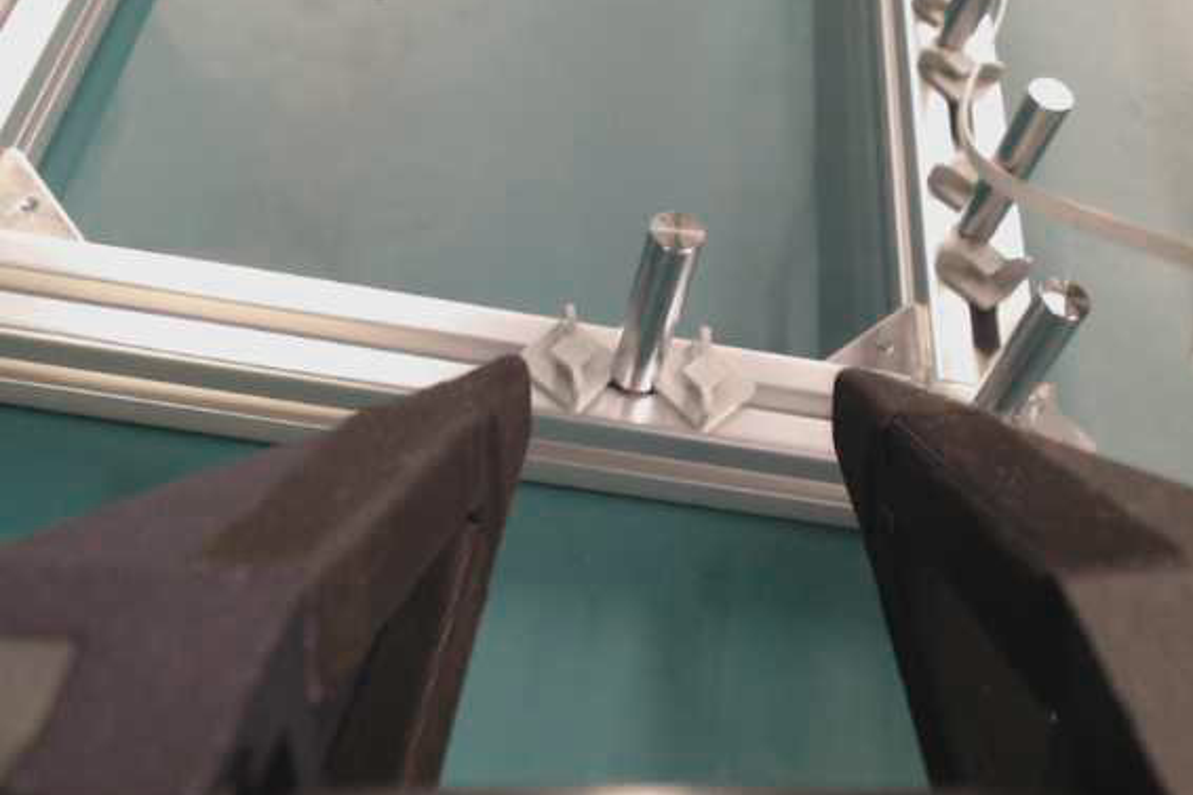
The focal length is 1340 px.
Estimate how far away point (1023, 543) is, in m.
0.086
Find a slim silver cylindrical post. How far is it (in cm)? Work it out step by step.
Position in the image: (677, 237)
Endpoints: (631, 293), (681, 310)
Size in pixels = sqrt((681 - 631)**2 + (310 - 293)**2) = 53 px
True size ~ 1.2 cm
Distance from the camera = focal length * true size / size in pixels = 1340 * 1.2 / 53 = 30.3 cm
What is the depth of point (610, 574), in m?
0.323
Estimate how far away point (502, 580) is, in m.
0.315
